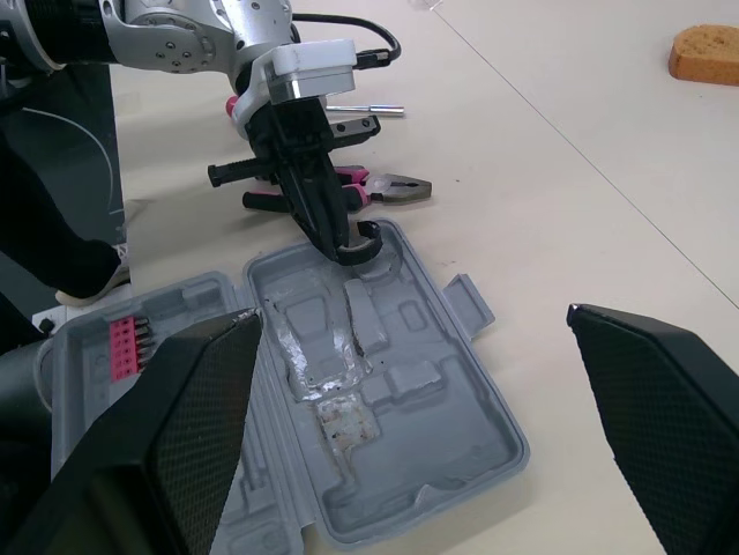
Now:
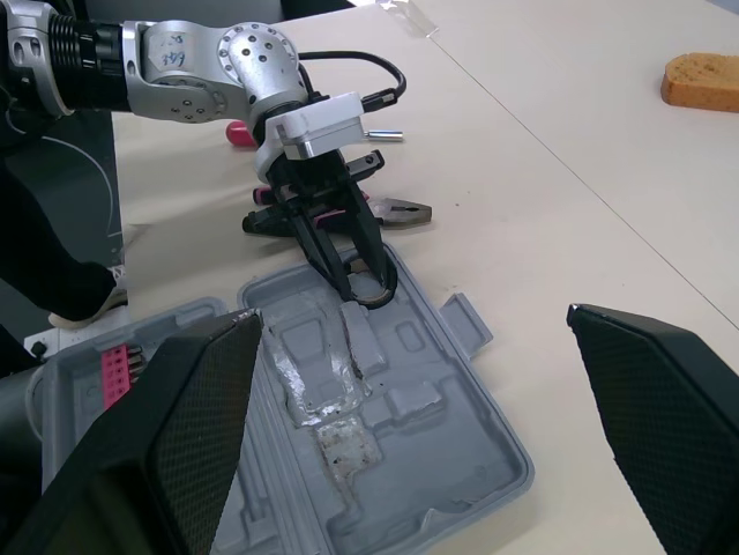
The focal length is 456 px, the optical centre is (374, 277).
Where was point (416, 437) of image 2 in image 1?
[414, 415]
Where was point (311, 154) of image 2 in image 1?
moved
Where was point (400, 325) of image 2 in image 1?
[403, 304]
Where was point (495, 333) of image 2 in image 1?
[497, 315]
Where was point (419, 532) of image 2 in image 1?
[413, 507]
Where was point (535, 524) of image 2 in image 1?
[529, 501]
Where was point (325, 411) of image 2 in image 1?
[325, 386]
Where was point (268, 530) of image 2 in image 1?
[266, 499]
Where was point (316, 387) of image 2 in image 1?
[318, 363]
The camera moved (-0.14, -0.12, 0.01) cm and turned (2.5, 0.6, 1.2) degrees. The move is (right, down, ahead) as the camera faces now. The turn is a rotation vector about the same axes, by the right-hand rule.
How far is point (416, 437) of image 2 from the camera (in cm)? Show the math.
Match in image 1: (414, 415)
Lens distortion: small
With the camera's turn undone = (414, 415) rotated by (-2.5, -0.6, -1.2) degrees = (413, 436)
Disparity in x = 413 - 416 = -3 px, too small to triangulate
Depth ≈ 26.2 cm
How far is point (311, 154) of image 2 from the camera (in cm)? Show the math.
Match in image 1: it moved, so can't triangulate
Depth ≈ 26.4 cm
